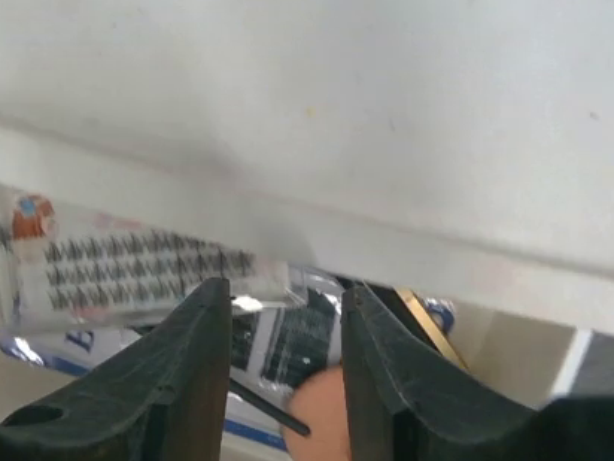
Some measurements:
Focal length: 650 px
Looking at this photo, what's the depth of the spot at [371, 138], in centimetres? Leave out the unit.
Answer:
17.9
Checking: how far is the spot at [307, 385] from the spot at [209, 200], in centimetres? Leave out the unit.
Answer:
11.2
If I'm looking through this camera, how far away is the spot at [423, 87], in centimetres? Leave out the unit.
Answer:
18.0
How far is the spot at [307, 385] from me, looking through this camera, in centimetres? Leave out the unit.
Answer:
25.5
Distance from camera to the spot at [2, 200] minus distance to the spot at [227, 76]: what is it, in centimetres? Leave out the unit.
Answer:
6.8
depth of the spot at [209, 200]
I need it in centimetres. Leave out the unit.
Answer:
17.1
Could you check if the spot at [51, 136] is closer to the camera than 30 cm? True or false?
Answer:
true
